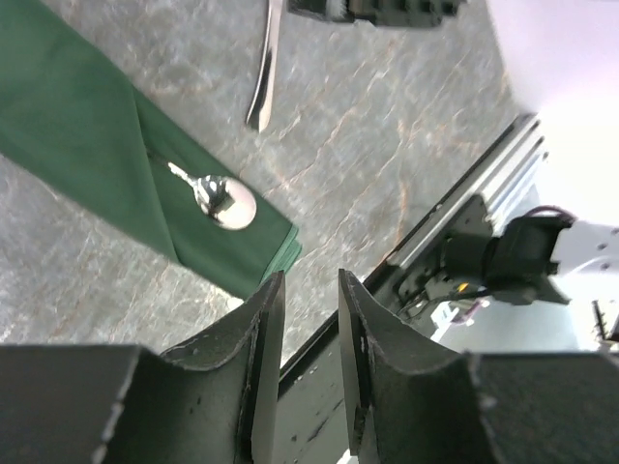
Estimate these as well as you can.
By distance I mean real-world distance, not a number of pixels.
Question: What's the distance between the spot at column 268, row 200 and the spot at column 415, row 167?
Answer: about 200 mm

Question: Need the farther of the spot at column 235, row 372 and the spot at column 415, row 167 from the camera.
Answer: the spot at column 415, row 167

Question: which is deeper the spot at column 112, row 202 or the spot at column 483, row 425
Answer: the spot at column 112, row 202

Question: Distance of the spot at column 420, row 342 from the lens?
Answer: about 83 mm

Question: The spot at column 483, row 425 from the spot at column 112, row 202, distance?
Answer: about 266 mm

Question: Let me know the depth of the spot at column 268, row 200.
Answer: about 336 mm

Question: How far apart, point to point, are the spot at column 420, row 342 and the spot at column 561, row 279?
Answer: about 325 mm

